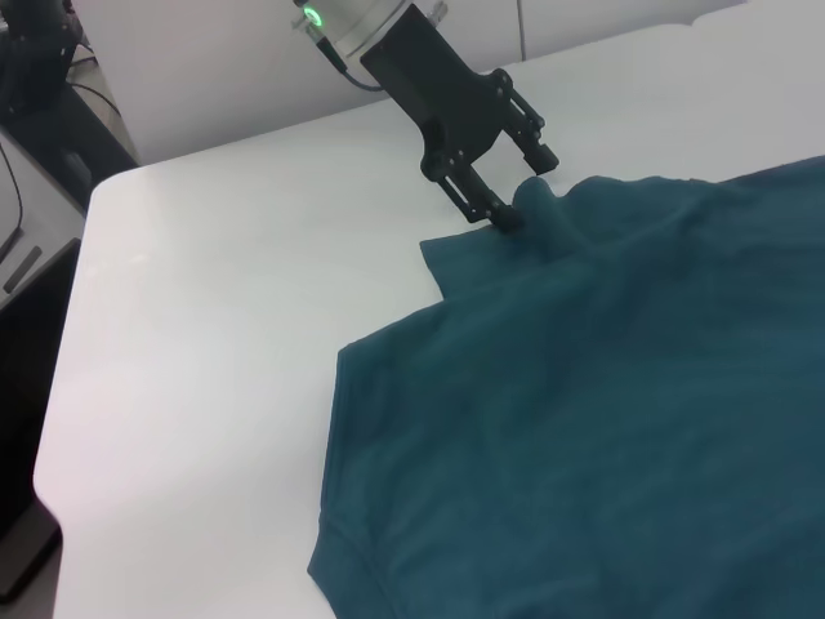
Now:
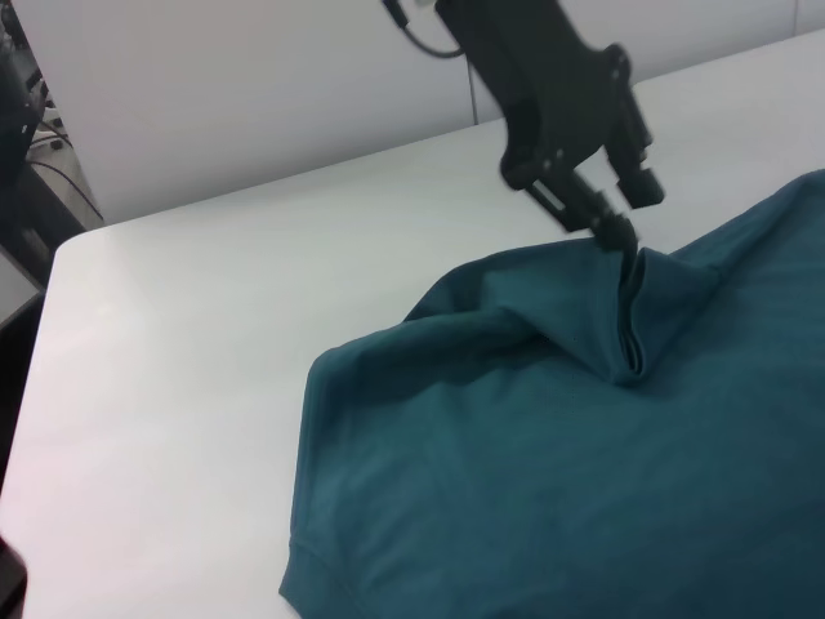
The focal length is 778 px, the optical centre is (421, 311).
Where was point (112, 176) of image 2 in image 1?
[147, 114]
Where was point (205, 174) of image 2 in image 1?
[241, 113]
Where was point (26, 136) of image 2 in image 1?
[65, 58]
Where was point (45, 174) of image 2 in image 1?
[87, 97]
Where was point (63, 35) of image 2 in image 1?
out of view
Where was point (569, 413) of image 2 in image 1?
[607, 395]
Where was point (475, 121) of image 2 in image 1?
[521, 58]
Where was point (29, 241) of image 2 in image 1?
[71, 165]
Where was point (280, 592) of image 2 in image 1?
[308, 571]
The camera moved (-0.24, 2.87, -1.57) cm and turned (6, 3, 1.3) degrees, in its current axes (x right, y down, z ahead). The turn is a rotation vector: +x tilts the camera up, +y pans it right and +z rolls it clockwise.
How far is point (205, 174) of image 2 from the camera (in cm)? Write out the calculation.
In image 1: (241, 113)
Lens distortion: small
Corrected for the turn = (241, 113) rotated by (-6, -3, -1.3) degrees = (198, 200)
Disparity in y = 200 - 174 = 26 px
Pixels from centre = 200 - 311 = -111 px
Depth = (focal length * move down - pixels from centre * move ahead) / disparity = (778 * 2.87 - (-111) * (-1.57)) / 26 = (2232.86 - 174.27) / 26 = 2058.59 / 26 = 79.2 cm
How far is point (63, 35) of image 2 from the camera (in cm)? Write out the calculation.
In image 1: out of view, so can't triangulate
Estimated depth ~ 68.8 cm
